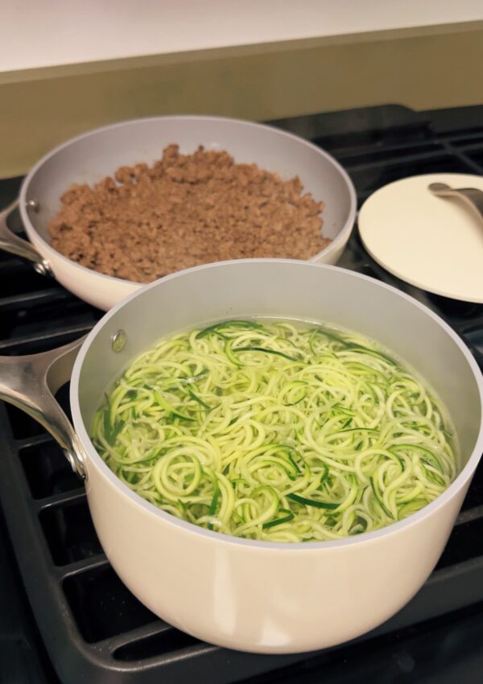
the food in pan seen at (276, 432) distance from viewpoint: 647 millimetres
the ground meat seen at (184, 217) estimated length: 212 millimetres
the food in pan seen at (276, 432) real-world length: 217 millimetres
